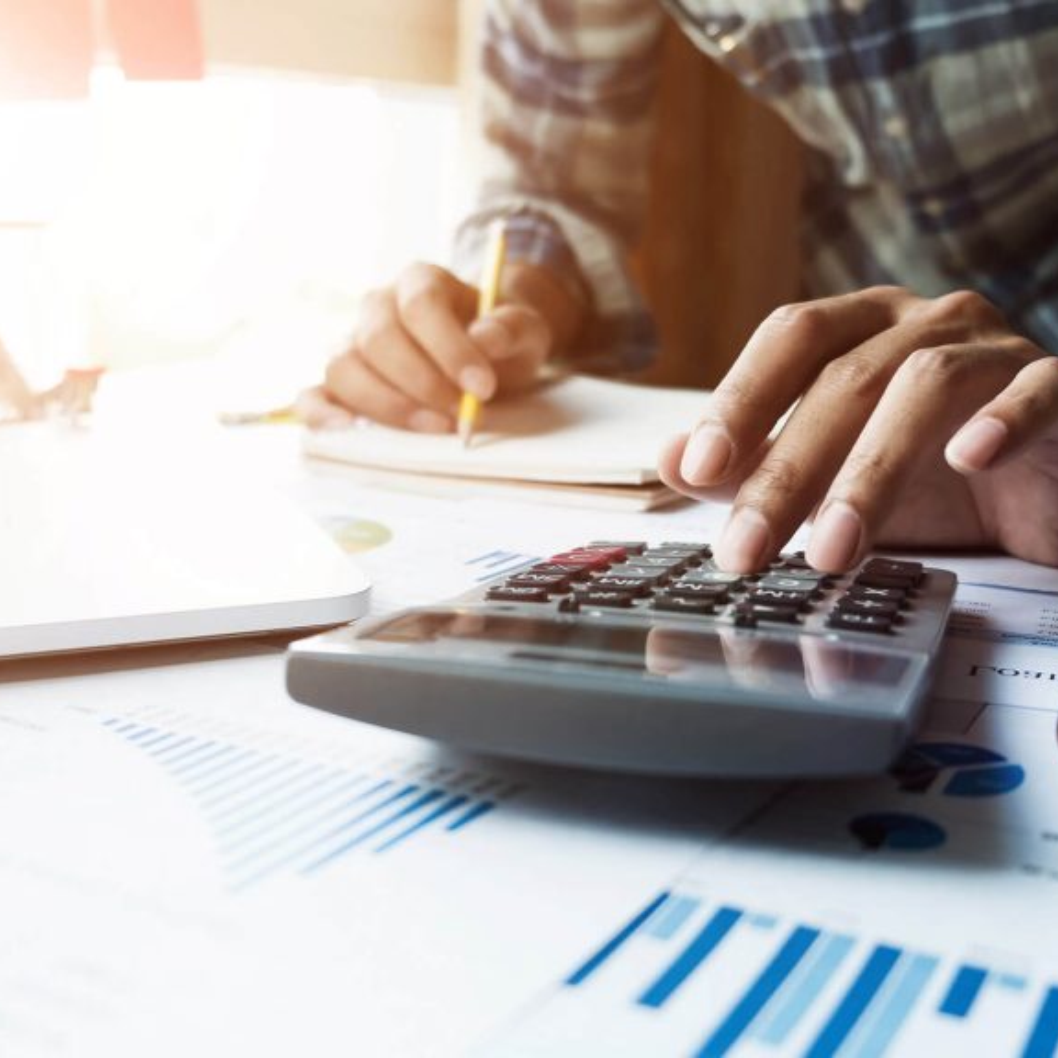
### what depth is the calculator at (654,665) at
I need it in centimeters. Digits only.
34.0

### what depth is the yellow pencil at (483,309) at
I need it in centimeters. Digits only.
72.0

